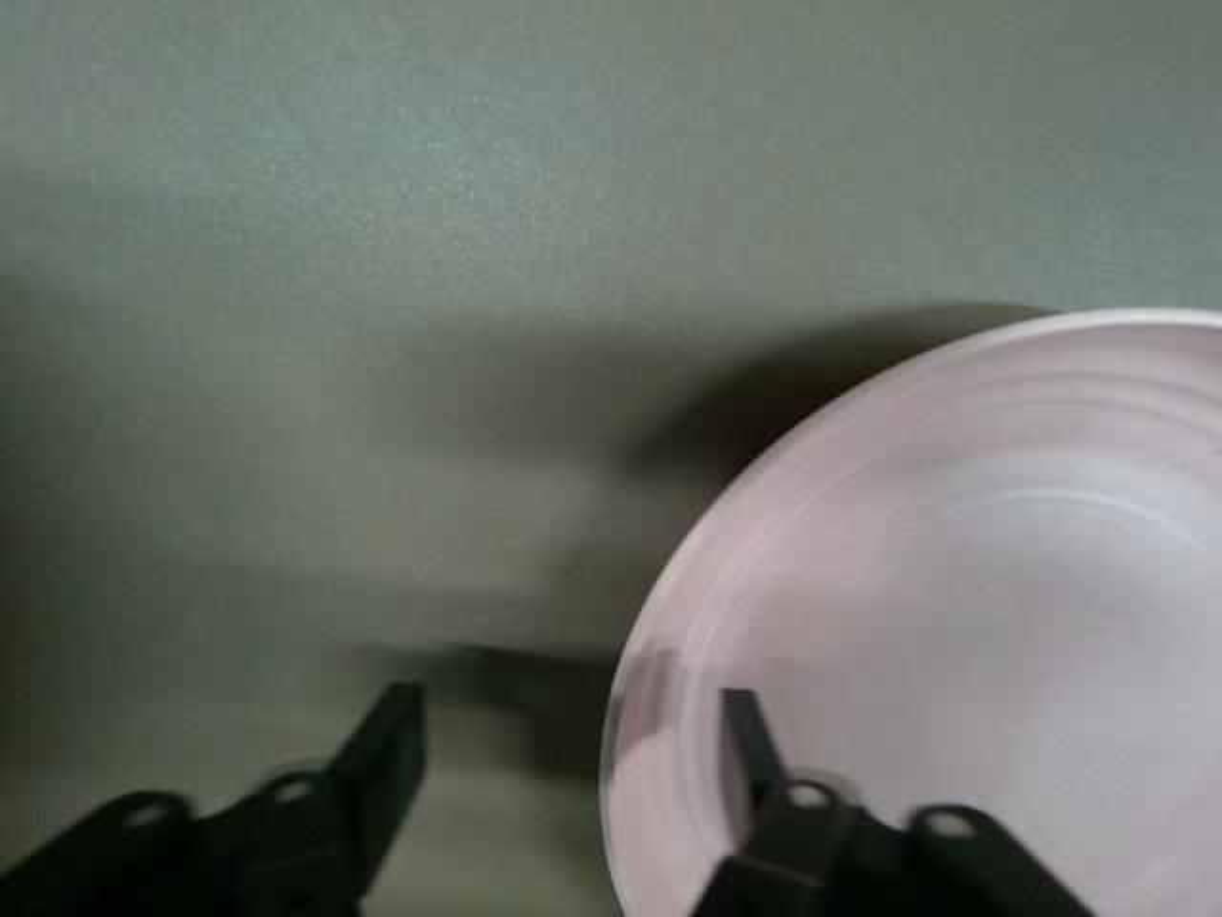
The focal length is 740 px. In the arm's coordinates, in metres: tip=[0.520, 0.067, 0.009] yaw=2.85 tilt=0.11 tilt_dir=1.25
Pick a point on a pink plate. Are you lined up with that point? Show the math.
Pink plate: at (961, 581)
Spot straight below the gripper: (573, 722)
Offset right in the picture ≈ 0.087 m
Offset up in the picture ≈ 0.036 m
Picture right, in the arm's axes = (cos(yaw), sin(yaw)) = (cos(2.85), sin(2.85)) = (-0.958, 0.287)
Picture up, in the arm's axes = (-sin(yaw), cos(yaw)) = (-0.287, -0.958)
Move = offset right * picture right + offset up * picture up = 0.087 * (-0.958, 0.287) + 0.036 * (-0.287, -0.958) = (-0.094, -0.010) m
Goal = tip + move = (0.520, 0.067) + (-0.094, -0.010) = (0.426, 0.057) m
Distance to move = sqrt((-0.094)^2 + (-0.010)^2) = 0.095 m
Lined up (within 0.02 m)? 0.095 >= 0.02, so no
